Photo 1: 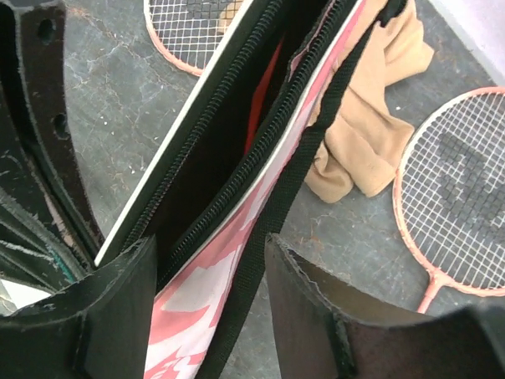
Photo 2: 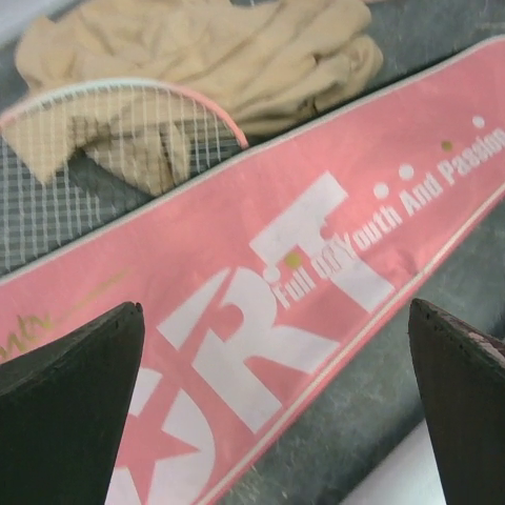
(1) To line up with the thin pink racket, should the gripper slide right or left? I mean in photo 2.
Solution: left
